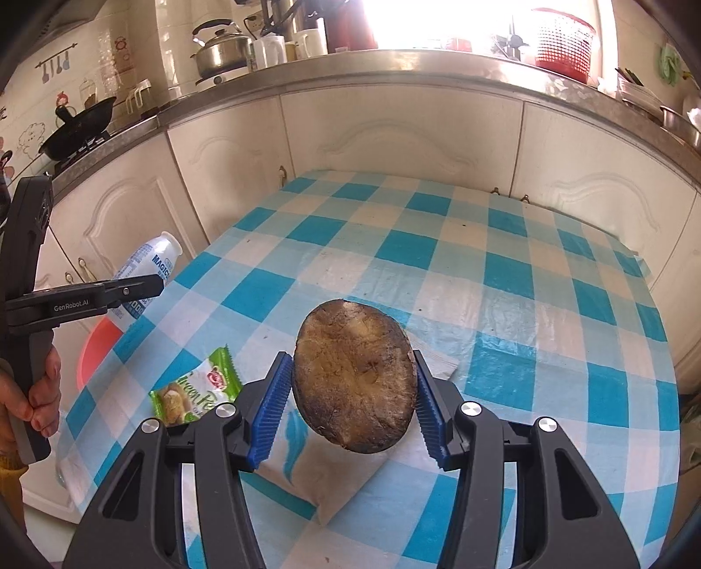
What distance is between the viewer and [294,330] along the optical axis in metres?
0.212

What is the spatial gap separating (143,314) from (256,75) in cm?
42.3

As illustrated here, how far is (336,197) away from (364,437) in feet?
1.133

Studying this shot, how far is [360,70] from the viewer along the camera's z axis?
0.966 ft

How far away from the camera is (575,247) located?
265 millimetres

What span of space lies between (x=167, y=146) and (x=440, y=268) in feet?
2.548

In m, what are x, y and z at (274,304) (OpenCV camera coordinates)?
(-0.070, 0.013, 0.235)

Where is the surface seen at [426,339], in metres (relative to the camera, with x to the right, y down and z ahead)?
(0.056, 0.037, 0.197)

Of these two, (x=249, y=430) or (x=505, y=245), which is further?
(x=505, y=245)

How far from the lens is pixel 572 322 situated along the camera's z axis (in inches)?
7.43

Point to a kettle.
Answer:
(219, 48)

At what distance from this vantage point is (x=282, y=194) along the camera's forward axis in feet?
1.318

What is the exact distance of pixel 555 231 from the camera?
0.963ft

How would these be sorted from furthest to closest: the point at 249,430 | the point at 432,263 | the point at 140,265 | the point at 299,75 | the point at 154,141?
the point at 154,141
the point at 299,75
the point at 432,263
the point at 140,265
the point at 249,430

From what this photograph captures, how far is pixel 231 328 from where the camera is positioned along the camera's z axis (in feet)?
0.712

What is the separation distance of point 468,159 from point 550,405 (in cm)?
35.7

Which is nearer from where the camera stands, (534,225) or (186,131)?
(534,225)

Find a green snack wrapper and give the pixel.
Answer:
[192,389]

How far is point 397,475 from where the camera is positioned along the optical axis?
0.129 m

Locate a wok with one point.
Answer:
[79,126]
